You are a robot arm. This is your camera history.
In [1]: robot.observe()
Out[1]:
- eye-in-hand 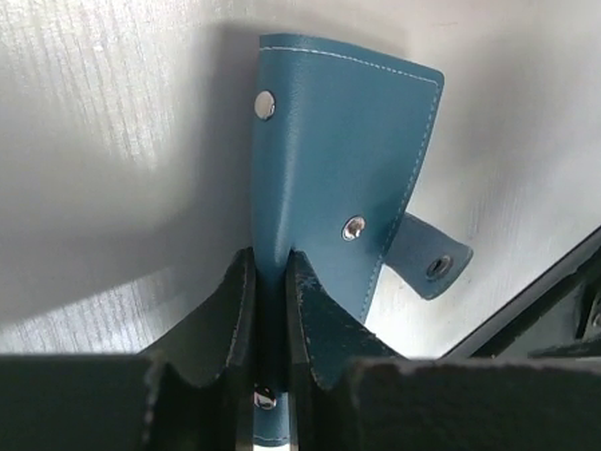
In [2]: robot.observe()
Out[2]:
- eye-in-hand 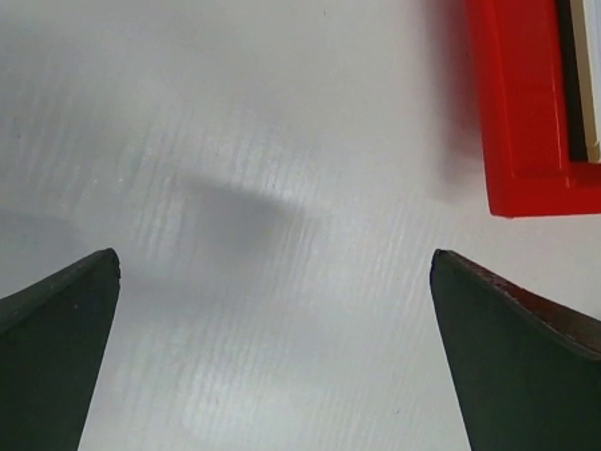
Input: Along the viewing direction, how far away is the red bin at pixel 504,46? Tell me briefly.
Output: Its depth is about 18.5 cm.
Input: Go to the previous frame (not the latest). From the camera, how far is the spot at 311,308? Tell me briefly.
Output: That's 9.9 cm.
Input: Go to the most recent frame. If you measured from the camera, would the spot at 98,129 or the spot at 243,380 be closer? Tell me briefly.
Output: That's the spot at 98,129.
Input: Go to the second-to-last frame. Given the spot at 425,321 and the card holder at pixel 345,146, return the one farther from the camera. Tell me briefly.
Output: The spot at 425,321 is the more distant one.
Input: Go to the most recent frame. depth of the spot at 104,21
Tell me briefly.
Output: Roughly 16.0 cm.
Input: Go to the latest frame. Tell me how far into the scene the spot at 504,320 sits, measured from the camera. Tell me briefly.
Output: I'd estimate 10.4 cm.
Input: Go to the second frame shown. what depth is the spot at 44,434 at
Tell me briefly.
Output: The spot at 44,434 sits about 10.3 cm away.
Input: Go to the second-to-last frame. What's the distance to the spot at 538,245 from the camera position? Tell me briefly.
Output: Somewhere near 30.0 cm.
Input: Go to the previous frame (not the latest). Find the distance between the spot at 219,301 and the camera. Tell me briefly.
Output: Looks like 10.2 cm.
